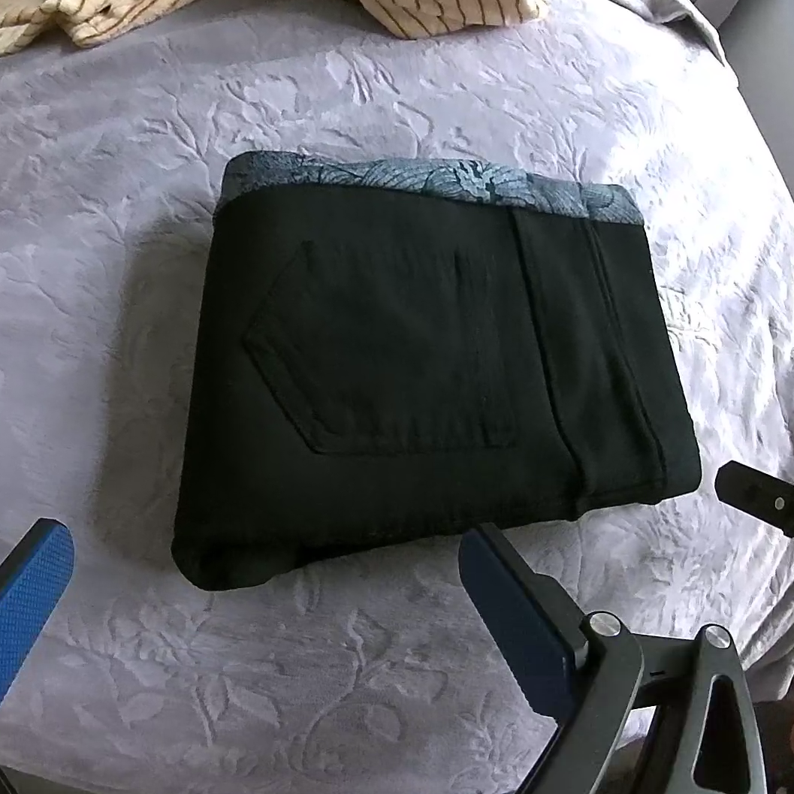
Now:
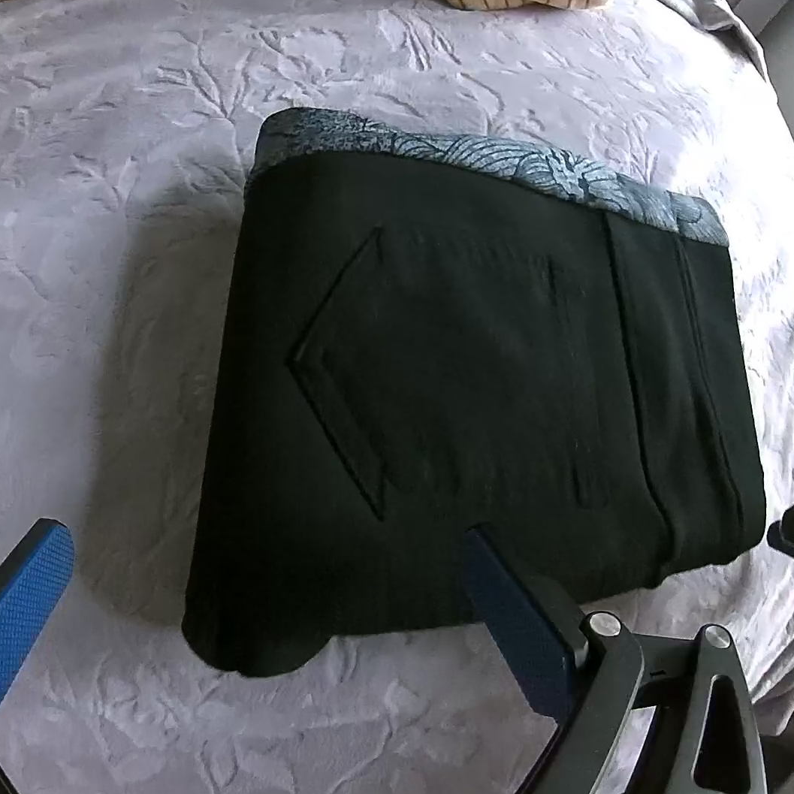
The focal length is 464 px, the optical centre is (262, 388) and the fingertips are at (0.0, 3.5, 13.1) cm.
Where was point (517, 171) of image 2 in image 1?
[426, 184]
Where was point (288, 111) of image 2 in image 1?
[244, 154]
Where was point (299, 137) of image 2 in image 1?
[250, 176]
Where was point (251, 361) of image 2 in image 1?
[216, 346]
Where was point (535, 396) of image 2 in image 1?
[443, 362]
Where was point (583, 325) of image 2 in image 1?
[490, 305]
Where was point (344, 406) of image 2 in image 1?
[286, 373]
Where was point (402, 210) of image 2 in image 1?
[326, 226]
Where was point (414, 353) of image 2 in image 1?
[337, 334]
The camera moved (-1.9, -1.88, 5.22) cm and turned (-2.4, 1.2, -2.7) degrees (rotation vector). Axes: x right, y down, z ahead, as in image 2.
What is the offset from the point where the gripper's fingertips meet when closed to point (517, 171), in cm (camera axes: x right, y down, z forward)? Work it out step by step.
Match in image 1: (426, 184)
Lens distortion: too large to triangulate
Depth by eye: about 15.3 cm
Right of the camera: about 10.4 cm
Down from the camera: about -8.8 cm
From the fingertips = (right, down, depth) - fingertips = (10.4, -8.8, 15.3) - (0.0, 3.5, 13.1) = (10.4, -12.3, 2.2) cm
Between the fingers? no
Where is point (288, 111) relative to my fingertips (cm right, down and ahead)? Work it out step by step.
Match in image 1: (244, 154)
Lens distortion: too large to triangulate
Depth by eye: about 16.8 cm
Right of the camera: about 1.1 cm
Down from the camera: about -11.5 cm
From the fingertips = (right, down, depth) - fingertips = (1.1, -11.5, 16.8) - (0.0, 3.5, 13.1) = (1.1, -15.0, 3.7) cm
Between the fingers? no
